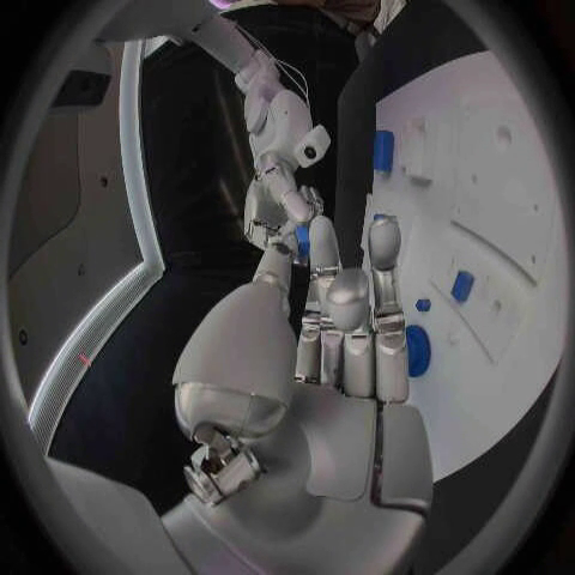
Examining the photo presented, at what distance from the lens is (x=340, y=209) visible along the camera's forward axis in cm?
55.7

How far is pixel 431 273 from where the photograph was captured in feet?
0.52

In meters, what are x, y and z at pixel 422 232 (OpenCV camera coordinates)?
(0.182, -0.061, 0.173)

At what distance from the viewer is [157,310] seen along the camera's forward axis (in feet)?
3.56

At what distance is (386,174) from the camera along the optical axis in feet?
0.81

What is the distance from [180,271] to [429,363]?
1.90 m

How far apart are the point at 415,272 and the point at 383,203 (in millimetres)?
136

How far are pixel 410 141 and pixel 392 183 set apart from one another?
0.08 meters

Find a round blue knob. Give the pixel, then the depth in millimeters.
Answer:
(417, 350), 170 millimeters

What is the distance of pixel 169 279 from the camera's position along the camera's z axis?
1.38 metres

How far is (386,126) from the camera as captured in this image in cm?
21.0

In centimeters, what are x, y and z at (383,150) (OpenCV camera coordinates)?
(16.0, -18.9, 20.9)

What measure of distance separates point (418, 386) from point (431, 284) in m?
0.12

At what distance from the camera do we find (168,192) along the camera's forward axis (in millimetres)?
1068

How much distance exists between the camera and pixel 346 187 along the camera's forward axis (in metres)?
0.50
